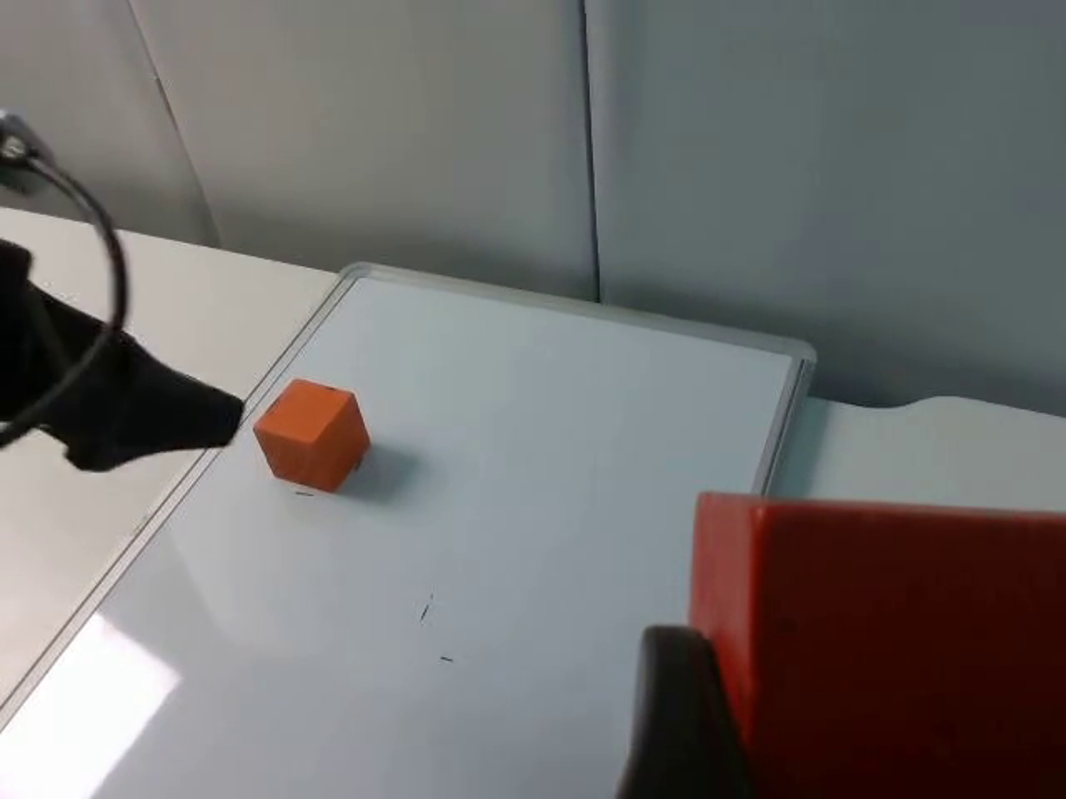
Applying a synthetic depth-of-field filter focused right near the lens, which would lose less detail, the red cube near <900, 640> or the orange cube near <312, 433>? the red cube
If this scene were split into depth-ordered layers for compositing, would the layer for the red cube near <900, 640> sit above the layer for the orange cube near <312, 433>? yes
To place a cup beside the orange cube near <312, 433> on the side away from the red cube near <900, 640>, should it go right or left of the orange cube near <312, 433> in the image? left
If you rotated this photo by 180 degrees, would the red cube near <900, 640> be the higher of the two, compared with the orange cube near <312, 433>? yes
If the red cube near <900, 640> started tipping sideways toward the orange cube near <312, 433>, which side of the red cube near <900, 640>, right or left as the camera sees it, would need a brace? left
